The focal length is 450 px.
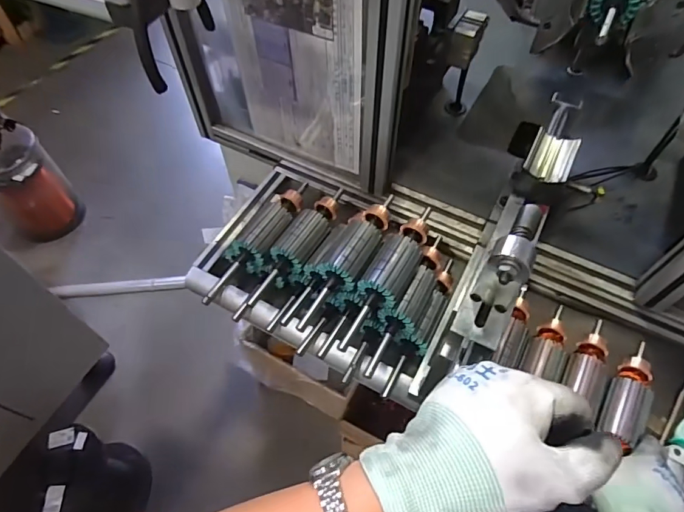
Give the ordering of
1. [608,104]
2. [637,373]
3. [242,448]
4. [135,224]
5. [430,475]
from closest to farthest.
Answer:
[430,475]
[637,373]
[608,104]
[242,448]
[135,224]

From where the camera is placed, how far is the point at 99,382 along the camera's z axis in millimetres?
1413

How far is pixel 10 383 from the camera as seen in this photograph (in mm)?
1064

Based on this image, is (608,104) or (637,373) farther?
(608,104)

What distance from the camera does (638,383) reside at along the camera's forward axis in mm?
553

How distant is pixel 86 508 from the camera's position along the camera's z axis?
1.05 meters

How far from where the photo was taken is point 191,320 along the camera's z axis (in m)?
1.41

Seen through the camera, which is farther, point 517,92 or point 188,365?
point 188,365

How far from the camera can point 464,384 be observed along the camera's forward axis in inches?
10.54

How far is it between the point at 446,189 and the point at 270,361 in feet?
2.35

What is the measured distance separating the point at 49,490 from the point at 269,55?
1.05 meters

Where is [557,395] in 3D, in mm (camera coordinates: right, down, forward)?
(121, 78, 248)

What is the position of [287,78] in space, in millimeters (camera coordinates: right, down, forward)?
(-80, -263, 666)

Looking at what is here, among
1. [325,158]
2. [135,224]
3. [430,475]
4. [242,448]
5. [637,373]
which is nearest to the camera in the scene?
[430,475]

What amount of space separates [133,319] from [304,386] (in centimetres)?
79.7

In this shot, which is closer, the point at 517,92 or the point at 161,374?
the point at 517,92

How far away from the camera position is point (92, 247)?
6.208 feet

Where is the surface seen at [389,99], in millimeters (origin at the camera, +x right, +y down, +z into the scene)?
(63, -205, 588)

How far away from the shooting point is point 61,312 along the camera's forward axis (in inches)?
46.36

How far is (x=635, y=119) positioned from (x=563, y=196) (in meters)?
0.30

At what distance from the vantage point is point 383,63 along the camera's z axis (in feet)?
1.80

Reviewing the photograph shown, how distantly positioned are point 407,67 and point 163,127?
1.60 m

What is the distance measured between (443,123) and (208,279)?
20.34 inches
